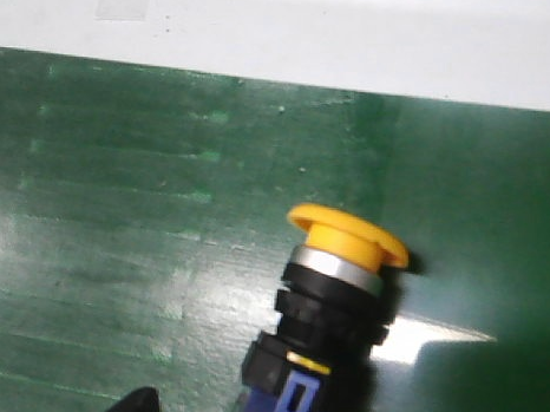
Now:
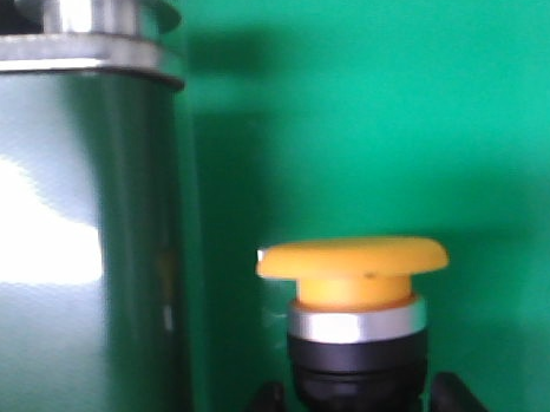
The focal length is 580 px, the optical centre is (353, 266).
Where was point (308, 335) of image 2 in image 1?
moved
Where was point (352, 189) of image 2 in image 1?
out of view
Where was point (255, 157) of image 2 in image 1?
out of view
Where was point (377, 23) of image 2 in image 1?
out of view
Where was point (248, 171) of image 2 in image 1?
out of view
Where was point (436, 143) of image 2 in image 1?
out of view
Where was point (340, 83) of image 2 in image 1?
out of view
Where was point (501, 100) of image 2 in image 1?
out of view
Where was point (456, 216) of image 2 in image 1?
out of view
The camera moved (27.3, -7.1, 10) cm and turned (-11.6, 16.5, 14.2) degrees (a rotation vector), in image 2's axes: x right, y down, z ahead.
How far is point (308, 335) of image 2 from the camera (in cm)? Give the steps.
Same point in image 1: it moved, so can't triangulate
Depth by eye ≈ 9.8 cm
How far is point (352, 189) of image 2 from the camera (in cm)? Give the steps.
Same point in image 1: out of view, so can't triangulate
Depth by eye ≈ 16.7 cm
